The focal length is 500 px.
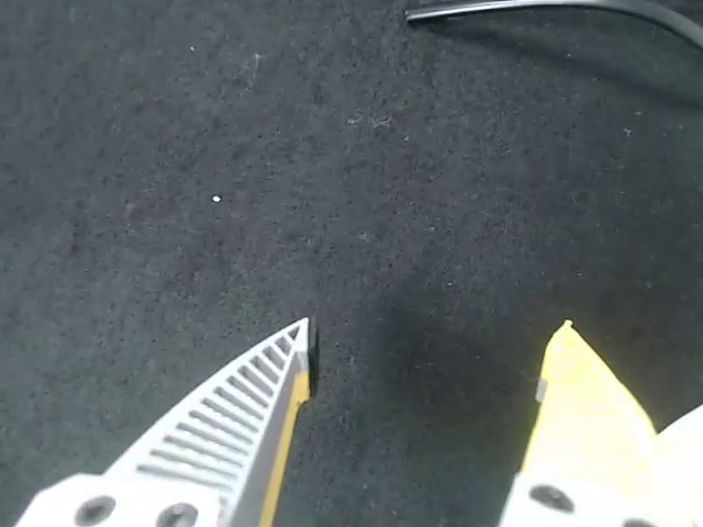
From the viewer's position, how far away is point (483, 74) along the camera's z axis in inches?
6.45

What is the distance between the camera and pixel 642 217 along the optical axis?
0.161 metres

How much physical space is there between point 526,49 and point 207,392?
0.145 meters

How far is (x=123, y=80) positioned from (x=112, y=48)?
0.037ft

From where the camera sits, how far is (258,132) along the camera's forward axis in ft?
0.533

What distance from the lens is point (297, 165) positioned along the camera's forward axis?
0.162 meters

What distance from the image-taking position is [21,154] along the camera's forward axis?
6.42 inches

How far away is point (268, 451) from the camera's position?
9.3cm

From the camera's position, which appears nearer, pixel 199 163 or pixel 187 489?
pixel 187 489

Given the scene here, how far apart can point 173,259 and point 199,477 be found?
93mm

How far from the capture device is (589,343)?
159mm

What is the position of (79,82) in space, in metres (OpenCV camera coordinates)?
(-0.085, -0.057, 0.164)

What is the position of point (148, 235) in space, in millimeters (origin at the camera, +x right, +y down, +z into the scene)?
(-62, -7, 161)

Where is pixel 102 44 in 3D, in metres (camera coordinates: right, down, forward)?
(-0.078, -0.070, 0.165)

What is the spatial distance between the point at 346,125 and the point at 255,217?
4.2 cm

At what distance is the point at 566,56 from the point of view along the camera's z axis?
164 millimetres

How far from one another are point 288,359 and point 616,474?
6.5cm

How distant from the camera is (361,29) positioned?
16.5 cm

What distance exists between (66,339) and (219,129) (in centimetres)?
8.3

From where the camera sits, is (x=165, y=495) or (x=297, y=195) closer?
(x=165, y=495)

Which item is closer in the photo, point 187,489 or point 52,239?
point 187,489
